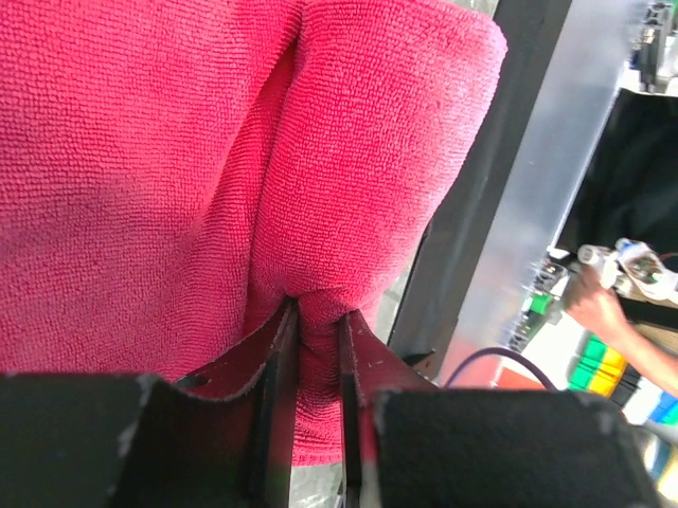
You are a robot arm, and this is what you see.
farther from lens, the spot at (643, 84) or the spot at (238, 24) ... The spot at (643, 84).
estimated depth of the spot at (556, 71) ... 13.6 inches.
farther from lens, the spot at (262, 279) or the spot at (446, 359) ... The spot at (446, 359).
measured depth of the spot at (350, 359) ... 3.5 inches.
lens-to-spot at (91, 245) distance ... 3.9 inches.
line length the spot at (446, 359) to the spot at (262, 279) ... 12.6 inches.
